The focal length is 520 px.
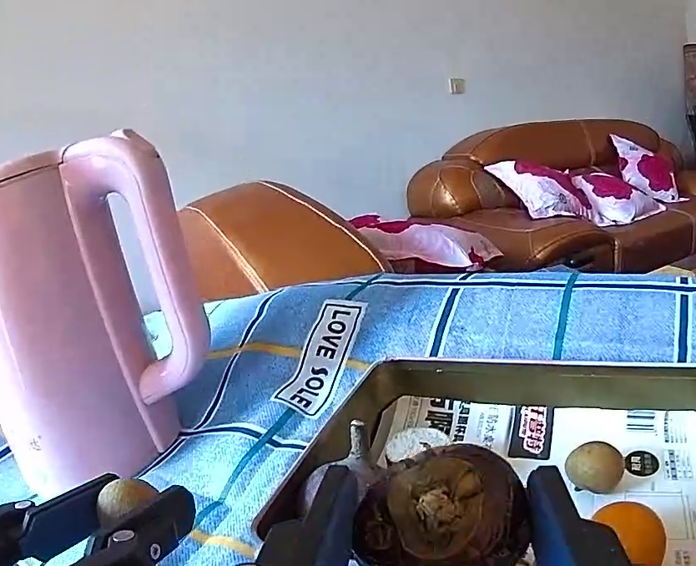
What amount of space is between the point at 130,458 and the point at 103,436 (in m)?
0.025

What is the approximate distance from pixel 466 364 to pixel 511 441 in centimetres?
4.9

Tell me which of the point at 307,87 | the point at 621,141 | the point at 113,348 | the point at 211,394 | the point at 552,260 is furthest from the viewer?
the point at 621,141

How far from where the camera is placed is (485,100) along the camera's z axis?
2681 millimetres

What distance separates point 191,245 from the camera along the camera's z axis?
1.381 metres

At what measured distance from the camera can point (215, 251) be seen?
1.210 metres

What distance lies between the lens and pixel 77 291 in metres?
0.285

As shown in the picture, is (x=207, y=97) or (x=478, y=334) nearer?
(x=478, y=334)

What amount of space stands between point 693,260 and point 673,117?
2751 millimetres

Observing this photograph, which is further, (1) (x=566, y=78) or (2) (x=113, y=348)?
(1) (x=566, y=78)

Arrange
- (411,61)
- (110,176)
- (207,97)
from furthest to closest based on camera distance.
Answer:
(411,61), (207,97), (110,176)

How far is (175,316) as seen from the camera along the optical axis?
0.294m

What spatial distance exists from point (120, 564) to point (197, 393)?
282mm

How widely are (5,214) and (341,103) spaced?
7.478ft

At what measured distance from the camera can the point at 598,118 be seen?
301.2cm

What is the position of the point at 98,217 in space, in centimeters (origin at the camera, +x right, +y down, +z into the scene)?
(-15.9, -4.4, 29.6)

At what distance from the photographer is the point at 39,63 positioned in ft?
5.679

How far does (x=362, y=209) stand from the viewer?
2.519 meters

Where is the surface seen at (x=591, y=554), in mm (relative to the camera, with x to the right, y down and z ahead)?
(39, 44, 68)

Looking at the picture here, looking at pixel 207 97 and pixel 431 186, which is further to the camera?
pixel 431 186

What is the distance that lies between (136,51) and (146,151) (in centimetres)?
206.3

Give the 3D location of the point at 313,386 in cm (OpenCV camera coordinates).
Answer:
(-2.4, 7.0, 34.7)

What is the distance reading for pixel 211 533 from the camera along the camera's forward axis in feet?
0.772
